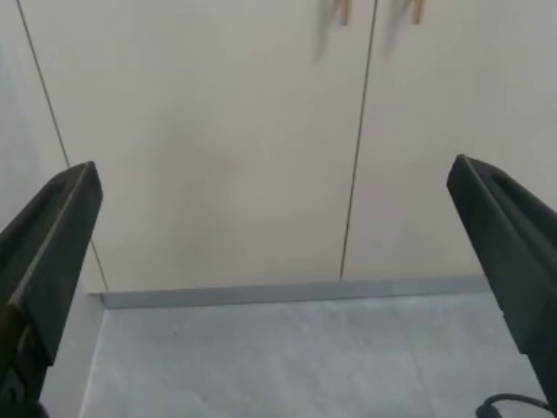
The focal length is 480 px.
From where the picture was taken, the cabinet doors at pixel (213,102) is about 0.59 m away.
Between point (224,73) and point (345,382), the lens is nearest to point (224,73).
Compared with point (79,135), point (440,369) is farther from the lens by 0.24 m.
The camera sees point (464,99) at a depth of 0.63 m.
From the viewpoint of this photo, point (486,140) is 0.68 m away.
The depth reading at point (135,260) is 0.75 m.
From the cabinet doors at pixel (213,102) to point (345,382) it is 0.52 m.
